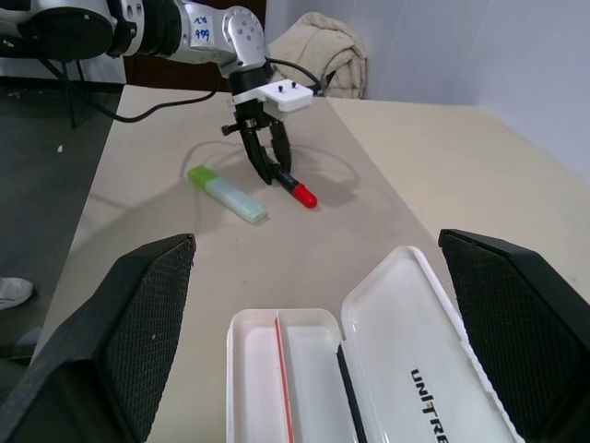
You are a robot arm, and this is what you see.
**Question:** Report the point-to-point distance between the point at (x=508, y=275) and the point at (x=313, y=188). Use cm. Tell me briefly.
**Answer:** The point at (x=508, y=275) and the point at (x=313, y=188) sit about 39.9 cm from each other.

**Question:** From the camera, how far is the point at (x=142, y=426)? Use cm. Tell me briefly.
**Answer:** Seen from the camera, the point at (x=142, y=426) lies at a depth of 6.6 cm.

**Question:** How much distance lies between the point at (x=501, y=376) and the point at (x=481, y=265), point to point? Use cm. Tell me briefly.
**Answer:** The point at (x=501, y=376) and the point at (x=481, y=265) are 2.4 cm apart.

